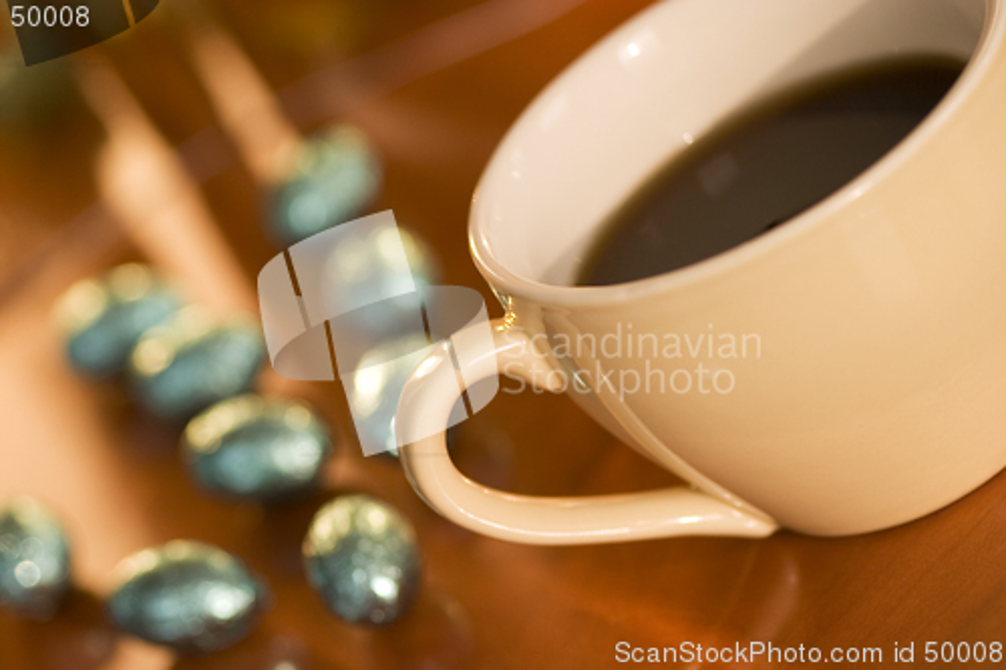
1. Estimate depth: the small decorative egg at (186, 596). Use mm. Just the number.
262
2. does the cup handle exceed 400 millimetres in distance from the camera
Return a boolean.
false
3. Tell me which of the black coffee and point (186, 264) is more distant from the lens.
point (186, 264)
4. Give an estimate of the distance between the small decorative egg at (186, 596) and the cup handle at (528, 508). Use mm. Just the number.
67
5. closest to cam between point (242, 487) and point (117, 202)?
point (242, 487)
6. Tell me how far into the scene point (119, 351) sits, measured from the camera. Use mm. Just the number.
332
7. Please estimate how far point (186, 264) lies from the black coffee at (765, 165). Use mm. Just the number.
152
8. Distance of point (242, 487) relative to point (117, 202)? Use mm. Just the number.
128
